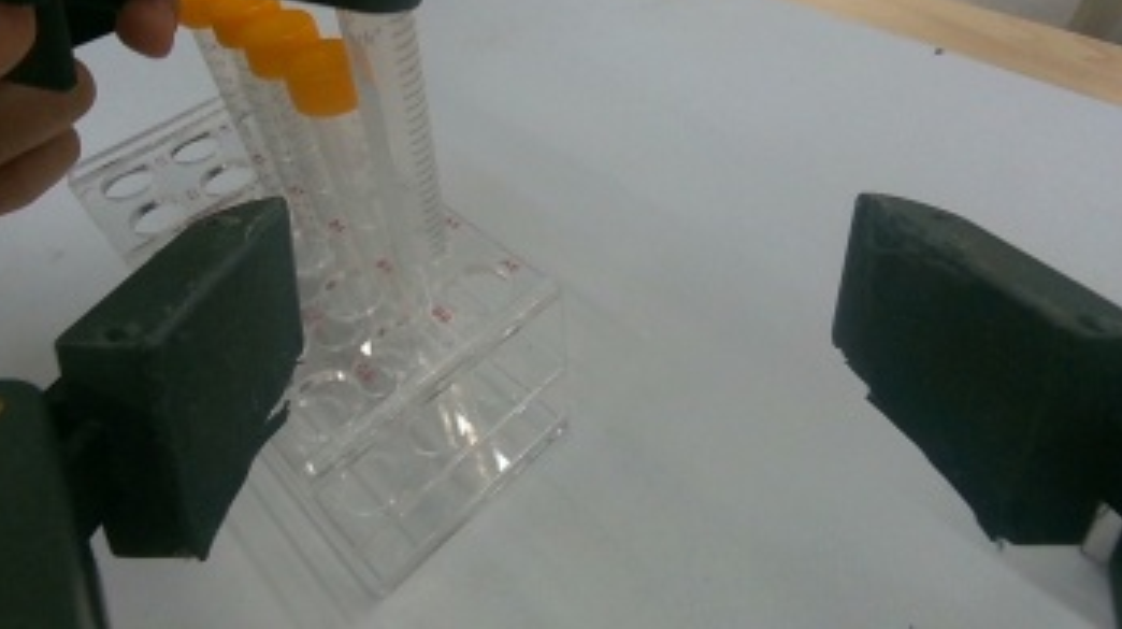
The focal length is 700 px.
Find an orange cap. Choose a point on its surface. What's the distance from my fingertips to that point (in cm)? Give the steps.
Where the fingertips would meet: at (574, 282), depth ≈ 11.2 cm
Orange cap: at (317, 66), depth ≈ 17.2 cm
Forward = object depth - fingertip depth = 17.2 - 11.2 = 6.0 cm
Right of the fingertips ≈ -5.8 cm
Down from the fingertips ≈ -4.9 cm
Straight-line distance = sqrt(forward^2 + right^2 + down^2) = sqrt(6.0^2 + (-5.8)^2 + (-4.9)^2) = 9.7 cm
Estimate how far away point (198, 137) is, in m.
0.24
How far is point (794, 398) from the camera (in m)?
0.23
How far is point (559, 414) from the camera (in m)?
0.23
